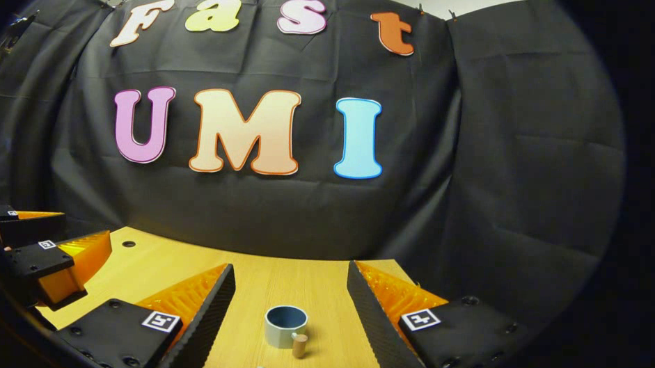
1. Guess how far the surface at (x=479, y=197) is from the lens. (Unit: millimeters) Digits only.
705
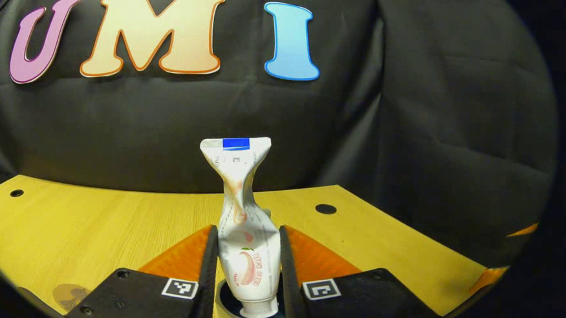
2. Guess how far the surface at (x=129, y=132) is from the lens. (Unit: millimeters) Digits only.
389
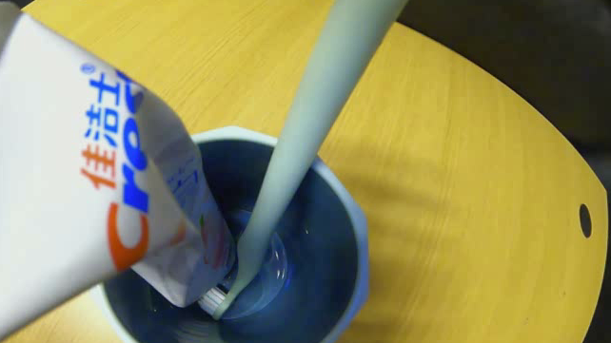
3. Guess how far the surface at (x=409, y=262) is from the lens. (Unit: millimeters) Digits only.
187
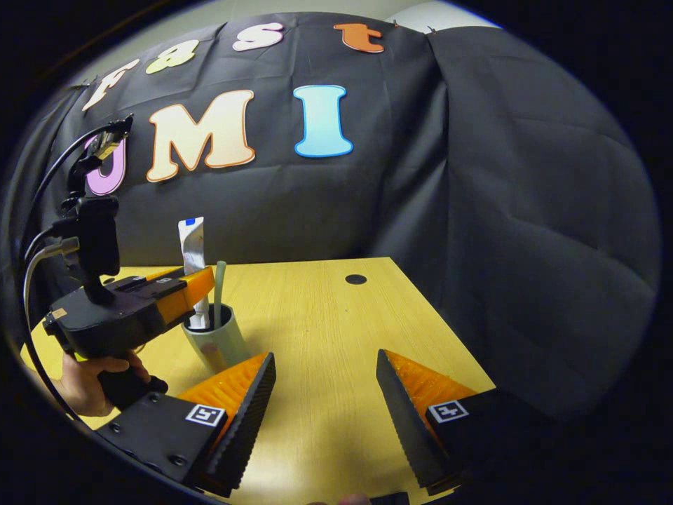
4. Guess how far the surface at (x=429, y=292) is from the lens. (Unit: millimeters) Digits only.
857
